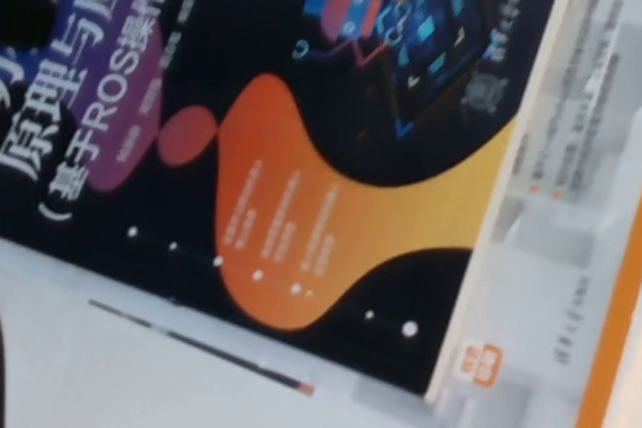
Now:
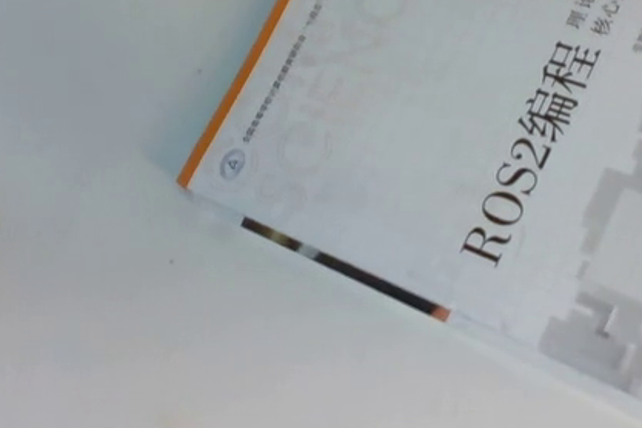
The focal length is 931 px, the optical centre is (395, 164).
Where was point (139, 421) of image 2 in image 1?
out of view
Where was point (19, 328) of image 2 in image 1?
out of view
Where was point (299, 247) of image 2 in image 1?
[150, 325]
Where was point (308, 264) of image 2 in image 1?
[162, 340]
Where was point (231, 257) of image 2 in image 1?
[85, 335]
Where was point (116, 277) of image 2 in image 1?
out of view
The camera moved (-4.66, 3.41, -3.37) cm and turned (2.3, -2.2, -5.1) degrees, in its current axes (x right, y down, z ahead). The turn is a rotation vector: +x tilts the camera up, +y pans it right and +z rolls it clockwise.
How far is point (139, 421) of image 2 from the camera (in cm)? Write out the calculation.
Same point in image 1: out of view, so can't triangulate
Depth: about 42.1 cm
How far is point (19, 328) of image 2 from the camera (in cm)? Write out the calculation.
Same point in image 1: out of view, so can't triangulate
Depth: about 45.8 cm
